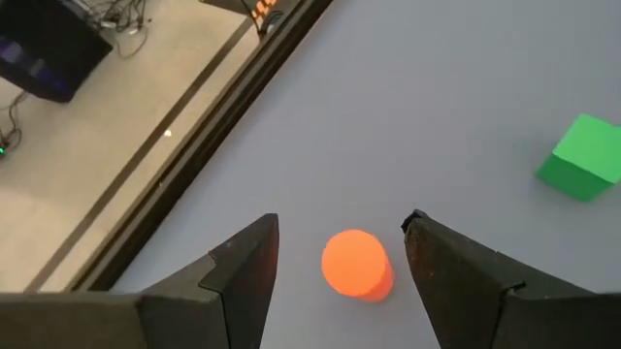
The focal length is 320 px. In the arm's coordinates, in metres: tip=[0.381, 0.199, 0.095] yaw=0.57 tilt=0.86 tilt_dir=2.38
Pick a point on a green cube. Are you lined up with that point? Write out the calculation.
Green cube: pixel (580, 169)
Spot straight below the gripper: (357, 257)
Offset right in the image ≈ 0.113 m
Offset up in the image ≈ 0.043 m
Image right, in the arm's axes = (cos(yaw), sin(yaw)) = (cos(0.57), sin(0.57)) = (0.842, 0.540)
Image up, in the arm's axes = (-sin(yaw), cos(yaw)) = (-0.540, 0.842)
Move = offset right × image right + offset up × image up = 0.113 × (0.842, 0.540) + 0.043 × (-0.540, 0.842) = (0.072, 0.097) m
Target = tip + move = (0.381, 0.199) + (0.072, 0.097) = (0.453, 0.296) m
Distance to move = √(0.072² + 0.097²) = 0.121 m
Lined up (within 0.02 m)? 0.121 ≥ 0.02, so no
